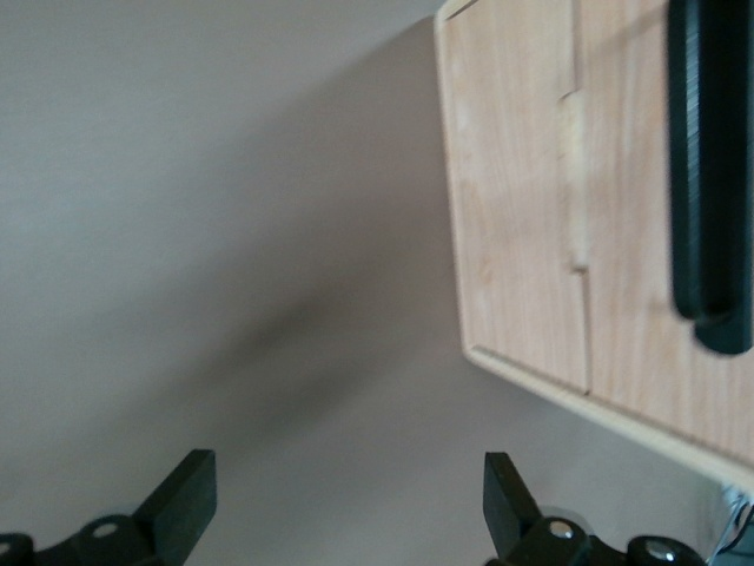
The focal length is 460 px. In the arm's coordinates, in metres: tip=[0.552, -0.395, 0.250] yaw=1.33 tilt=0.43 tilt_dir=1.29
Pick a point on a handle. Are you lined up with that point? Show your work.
Handle: at (708, 177)
Spot straight below the gripper: (239, 302)
Error right in the picture ≈ 0.189 m
Error up in the picture ≈ 0.092 m
Picture right, in the arm's axes = (cos(yaw), sin(yaw)) = (cos(1.33), sin(1.33)) = (0.238, 0.971)
Picture up, in the arm's axes = (-sin(yaw), cos(yaw)) = (-0.971, 0.238)
Move = error right × picture right + error up × picture up = 0.189 × (0.238, 0.971) + 0.092 × (-0.971, 0.238) = (-0.044, 0.205) m
Target = tip + move = (0.552, -0.395) + (-0.044, 0.205) = (0.508, -0.190) m
Distance to move = √((-0.044)² + 0.205²) = 0.210 m
Lined up (within 0.02 m)? 0.210 ≥ 0.02, so no
